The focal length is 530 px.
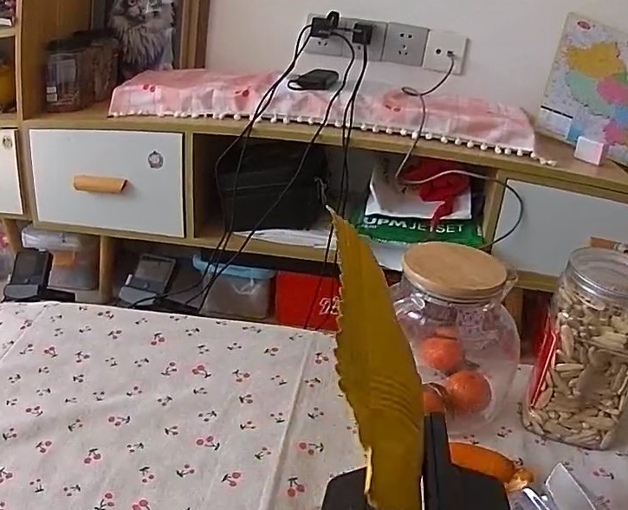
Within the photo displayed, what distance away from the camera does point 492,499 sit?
81 millimetres

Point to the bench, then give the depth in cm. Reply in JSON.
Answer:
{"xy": [36, 420], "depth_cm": 38.7}

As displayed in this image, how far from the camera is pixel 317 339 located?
51.1 cm

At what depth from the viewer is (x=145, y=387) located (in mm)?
438

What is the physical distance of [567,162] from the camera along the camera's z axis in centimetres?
86.6

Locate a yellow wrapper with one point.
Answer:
(374, 351)

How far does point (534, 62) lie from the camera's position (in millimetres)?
1010

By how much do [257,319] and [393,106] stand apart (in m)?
0.498

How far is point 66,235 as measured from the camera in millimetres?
1073

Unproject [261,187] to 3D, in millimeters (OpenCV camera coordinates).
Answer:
(-98, -123, 973)

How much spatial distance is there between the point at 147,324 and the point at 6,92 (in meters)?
0.911

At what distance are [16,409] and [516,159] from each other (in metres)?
0.801

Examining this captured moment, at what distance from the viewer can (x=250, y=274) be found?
3.433ft

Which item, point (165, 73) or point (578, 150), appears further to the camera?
point (165, 73)

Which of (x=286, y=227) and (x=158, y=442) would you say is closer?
(x=158, y=442)

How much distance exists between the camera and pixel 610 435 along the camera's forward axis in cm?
37.7

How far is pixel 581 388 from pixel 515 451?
75mm

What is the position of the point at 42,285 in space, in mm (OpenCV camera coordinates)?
(-569, 50, 1006)

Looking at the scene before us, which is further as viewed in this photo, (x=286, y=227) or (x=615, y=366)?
(x=286, y=227)
